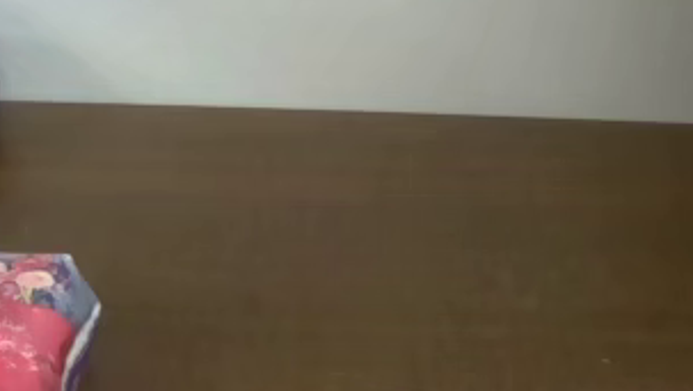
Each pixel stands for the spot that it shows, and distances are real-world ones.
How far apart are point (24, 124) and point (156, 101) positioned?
110 mm

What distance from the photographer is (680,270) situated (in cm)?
45.7

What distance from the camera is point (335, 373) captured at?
35.4 centimetres

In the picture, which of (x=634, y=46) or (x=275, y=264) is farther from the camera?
(x=634, y=46)

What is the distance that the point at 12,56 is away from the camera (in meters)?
0.591

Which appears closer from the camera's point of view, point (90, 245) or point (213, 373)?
point (213, 373)

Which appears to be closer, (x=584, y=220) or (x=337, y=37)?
(x=584, y=220)

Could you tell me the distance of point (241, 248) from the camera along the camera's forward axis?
44.0 centimetres

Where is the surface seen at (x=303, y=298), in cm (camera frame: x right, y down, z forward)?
(-2.4, 5.6, 40.2)

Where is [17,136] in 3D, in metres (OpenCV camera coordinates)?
(-0.252, -0.046, 0.548)

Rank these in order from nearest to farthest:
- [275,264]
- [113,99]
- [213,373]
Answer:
[213,373] → [275,264] → [113,99]

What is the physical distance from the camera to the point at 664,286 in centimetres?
44.1

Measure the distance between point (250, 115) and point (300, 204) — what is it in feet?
0.499

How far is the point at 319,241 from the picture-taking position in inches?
17.89

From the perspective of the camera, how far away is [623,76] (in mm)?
642

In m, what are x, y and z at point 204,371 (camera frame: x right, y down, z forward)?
(-0.068, 0.083, 0.347)

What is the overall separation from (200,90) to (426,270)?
0.929 feet

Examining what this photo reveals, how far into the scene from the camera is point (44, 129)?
1.849ft

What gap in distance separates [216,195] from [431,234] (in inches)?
5.66

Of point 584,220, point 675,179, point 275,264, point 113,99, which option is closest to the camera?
point 275,264

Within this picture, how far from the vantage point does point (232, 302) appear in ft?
1.288

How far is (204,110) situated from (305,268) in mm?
241

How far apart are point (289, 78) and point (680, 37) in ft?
1.055
